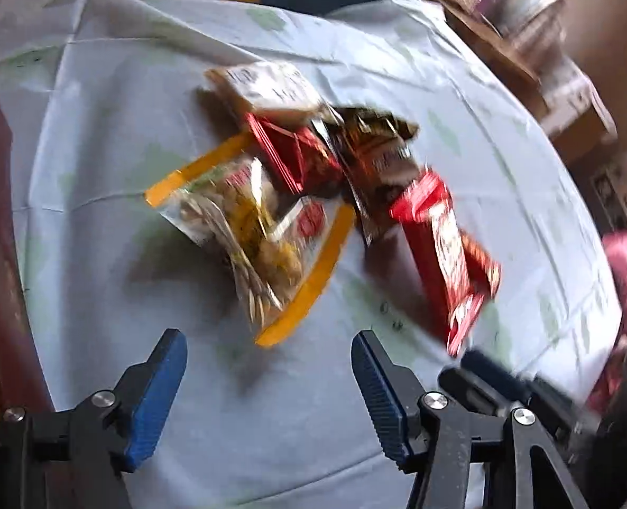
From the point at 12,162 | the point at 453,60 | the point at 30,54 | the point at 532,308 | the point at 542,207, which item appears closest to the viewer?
the point at 12,162

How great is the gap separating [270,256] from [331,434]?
97mm

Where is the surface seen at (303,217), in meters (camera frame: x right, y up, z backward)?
(-0.005, 0.018, -0.163)

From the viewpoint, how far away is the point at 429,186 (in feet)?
0.669

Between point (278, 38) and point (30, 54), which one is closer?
point (30, 54)

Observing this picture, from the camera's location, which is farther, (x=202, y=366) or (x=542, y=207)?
(x=542, y=207)

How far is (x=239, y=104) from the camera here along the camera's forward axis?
0.625ft

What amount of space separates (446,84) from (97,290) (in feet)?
1.622

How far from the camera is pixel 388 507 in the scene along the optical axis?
0.143 m

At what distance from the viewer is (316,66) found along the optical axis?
28.5 cm

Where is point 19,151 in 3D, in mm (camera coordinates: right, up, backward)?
(-182, 66, -134)

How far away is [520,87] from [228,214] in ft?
4.266

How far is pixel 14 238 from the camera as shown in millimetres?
118

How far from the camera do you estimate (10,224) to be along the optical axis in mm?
115

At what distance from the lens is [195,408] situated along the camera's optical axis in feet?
0.423

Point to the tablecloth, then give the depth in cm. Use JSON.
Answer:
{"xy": [112, 145], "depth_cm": 16.5}

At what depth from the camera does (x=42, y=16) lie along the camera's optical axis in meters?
0.173

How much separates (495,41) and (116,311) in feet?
4.227
